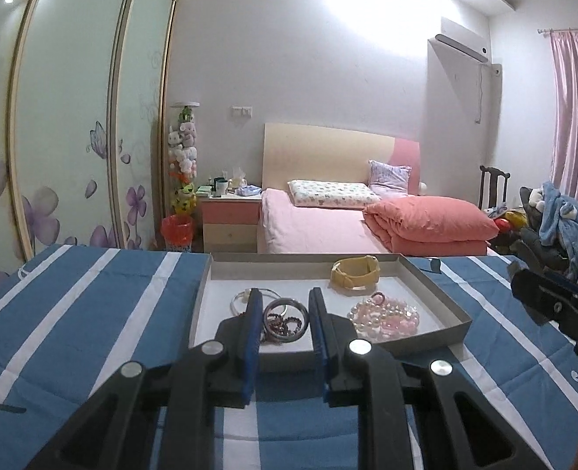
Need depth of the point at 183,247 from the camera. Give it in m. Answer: 1.93 metres
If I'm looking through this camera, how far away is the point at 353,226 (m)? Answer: 1.60 metres
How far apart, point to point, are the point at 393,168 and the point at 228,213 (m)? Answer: 1.46 metres
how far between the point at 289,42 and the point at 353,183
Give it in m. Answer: 1.37 metres
